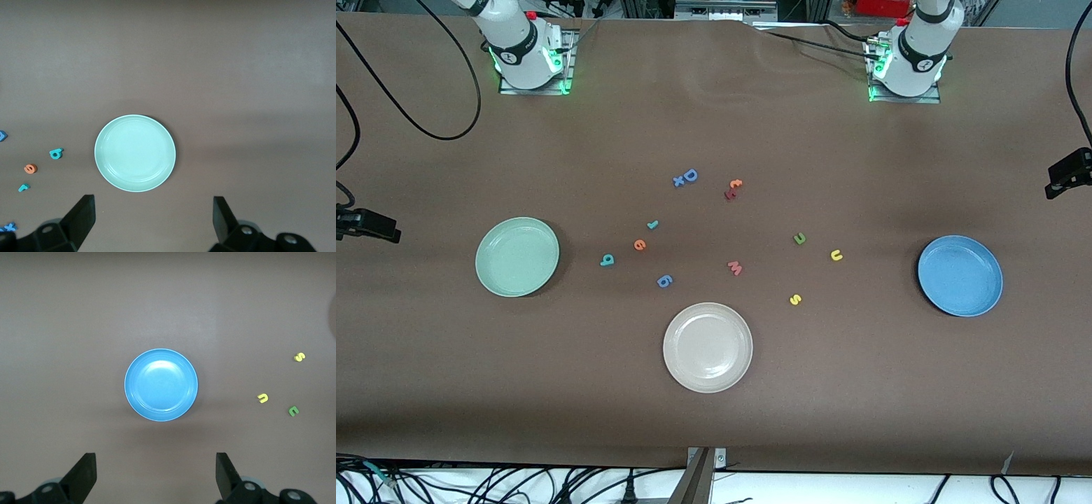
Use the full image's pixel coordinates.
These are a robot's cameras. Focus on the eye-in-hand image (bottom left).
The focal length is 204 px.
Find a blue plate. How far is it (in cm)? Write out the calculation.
Position in the image: (161, 384)
Opposite edges: (124, 385), (198, 385)
Apparent size = 198 − 124 = 74 px
Real size ≈ 19.9 cm
Depth = focal length × real size ÷ apparent size = 204 × 19.9 ÷ 74 = 54.9 cm
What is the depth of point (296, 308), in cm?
54.7
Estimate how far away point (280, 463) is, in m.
0.59
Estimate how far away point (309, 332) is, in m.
0.55
